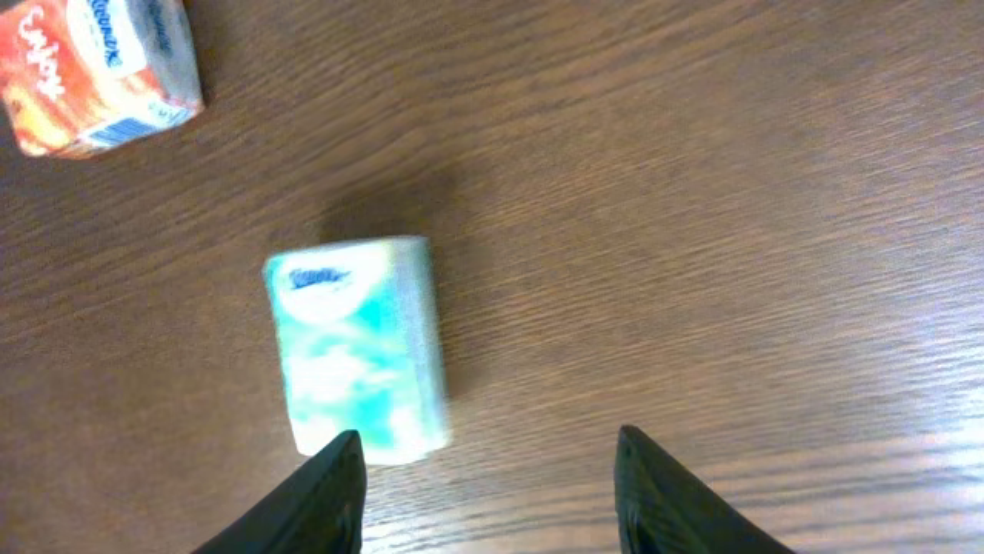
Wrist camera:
Query: If you slide a sheet of paper down over the printed photo from its top edge, which of the teal-and-white Kleenex tissue pack or the small orange packet located at column 100, row 86 gets hidden first?
1) the teal-and-white Kleenex tissue pack
2) the small orange packet
Result: 2
Query: If you flipped this picture across its vertical axis, on which side of the teal-and-white Kleenex tissue pack would the small orange packet located at column 100, row 86 be: right or left?
1) right
2) left
Result: 1
Query: Was the camera aimed too far left to have the small orange packet located at column 100, row 86 centred?
1) no
2) yes
Result: 1
Query: If the photo is cropped starting at the lower edge, would the small orange packet located at column 100, row 86 be removed before the teal-and-white Kleenex tissue pack?
1) yes
2) no
Result: 2
